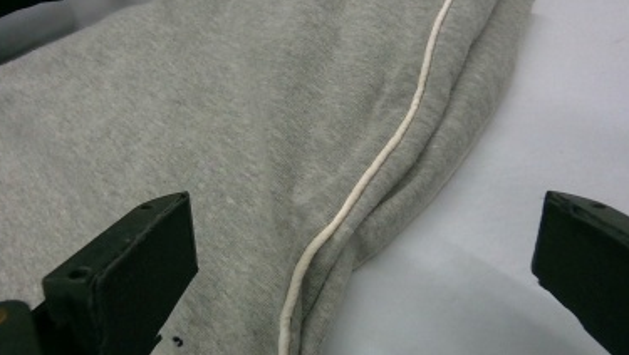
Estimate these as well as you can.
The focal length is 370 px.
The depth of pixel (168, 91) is 18.3cm.
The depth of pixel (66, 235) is 15.0cm.
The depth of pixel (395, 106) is 14.0cm.
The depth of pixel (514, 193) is 12.9cm.
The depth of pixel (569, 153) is 13.3cm.
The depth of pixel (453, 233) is 12.6cm.
